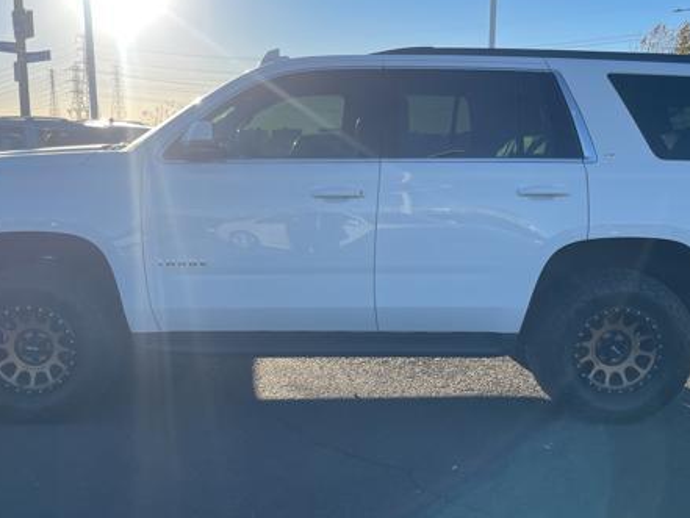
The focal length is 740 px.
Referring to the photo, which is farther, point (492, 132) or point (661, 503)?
point (492, 132)

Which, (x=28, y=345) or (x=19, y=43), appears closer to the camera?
(x=28, y=345)

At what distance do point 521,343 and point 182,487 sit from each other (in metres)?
2.19

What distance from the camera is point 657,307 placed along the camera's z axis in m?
4.35

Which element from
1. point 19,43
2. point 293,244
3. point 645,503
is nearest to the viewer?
point 645,503

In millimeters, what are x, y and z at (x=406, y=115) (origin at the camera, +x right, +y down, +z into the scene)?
(355, -841, 4357)

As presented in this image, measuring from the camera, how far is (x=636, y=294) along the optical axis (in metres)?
4.34

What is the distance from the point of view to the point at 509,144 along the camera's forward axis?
171 inches

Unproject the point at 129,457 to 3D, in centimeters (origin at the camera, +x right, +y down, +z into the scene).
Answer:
(-117, 108, 392)

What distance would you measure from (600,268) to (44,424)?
3.45 meters

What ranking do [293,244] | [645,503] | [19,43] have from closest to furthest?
[645,503], [293,244], [19,43]

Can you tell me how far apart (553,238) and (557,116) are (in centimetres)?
73

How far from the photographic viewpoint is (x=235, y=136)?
4.28 meters

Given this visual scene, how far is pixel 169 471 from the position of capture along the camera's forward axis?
3759 millimetres

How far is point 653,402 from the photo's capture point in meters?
4.46

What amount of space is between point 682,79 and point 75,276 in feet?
12.4

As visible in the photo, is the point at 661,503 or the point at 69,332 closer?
the point at 661,503

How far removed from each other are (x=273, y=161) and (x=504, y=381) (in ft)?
7.84

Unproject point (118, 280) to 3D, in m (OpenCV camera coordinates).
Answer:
(-1.30, 0.13, 4.17)

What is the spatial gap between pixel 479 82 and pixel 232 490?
273cm

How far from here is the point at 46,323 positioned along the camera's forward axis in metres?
4.24

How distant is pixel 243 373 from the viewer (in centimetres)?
538

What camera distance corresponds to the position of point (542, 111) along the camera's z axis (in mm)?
4415
